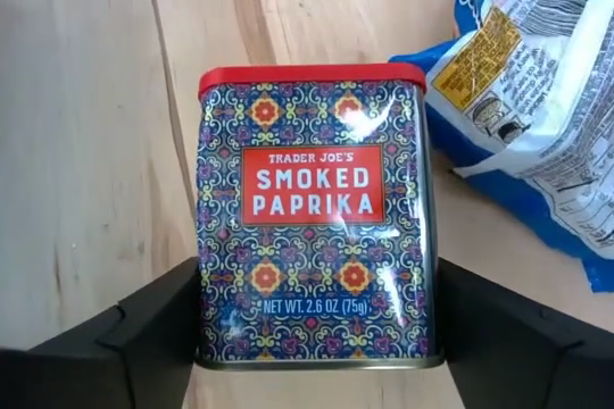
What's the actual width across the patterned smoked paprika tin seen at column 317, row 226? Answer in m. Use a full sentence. The patterned smoked paprika tin seen at column 317, row 226 has a width of 0.058 meters.
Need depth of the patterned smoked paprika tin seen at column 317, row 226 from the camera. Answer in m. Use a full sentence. In this image, the depth of the patterned smoked paprika tin seen at column 317, row 226 is roughly 0.090 meters.
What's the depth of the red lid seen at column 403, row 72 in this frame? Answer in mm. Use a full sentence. The range from the camera to the red lid seen at column 403, row 72 is 93 millimeters.
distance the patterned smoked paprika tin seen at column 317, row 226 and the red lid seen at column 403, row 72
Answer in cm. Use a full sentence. The actual distance between the patterned smoked paprika tin seen at column 317, row 226 and the red lid seen at column 403, row 72 is close to 4.5 centimeters.
